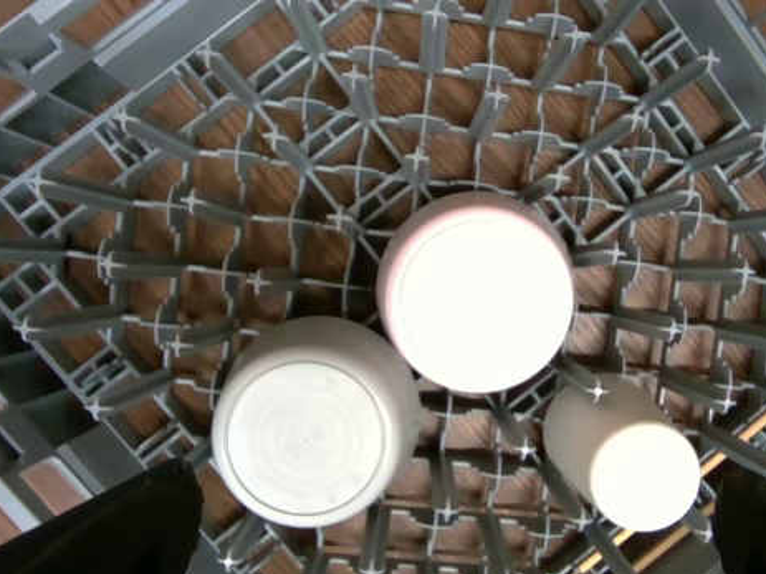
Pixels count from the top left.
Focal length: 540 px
Input: How far forward, along the gripper's axis, is the cup located at (624, 455) from the tips of the jaws (cm)?
Output: It's 14 centimeters.
Input: Side of the grey dish rack located at (78, 182) with respect to the end effector: left or right?
Output: Left for the grey dish rack located at (78, 182).
Input: How far left or right should I steer the arm to line up with the grey bowl located at (313, 425) (cm)?
Output: It's 8 centimeters to the left.
Input: Is the white dish located at (475, 296) inside 11 centimeters of the manipulator's finger tips? Yes or no?
Output: No.
Input: In the left-right direction, how far is the cup located at (624, 455) from the fingers (cm)?
Output: It's 8 centimeters to the right.
Input: Is the grey dish rack located at (78, 182) still farther away than 40 centimeters along the line the tool tip is pointing? Yes or no?
Output: No.
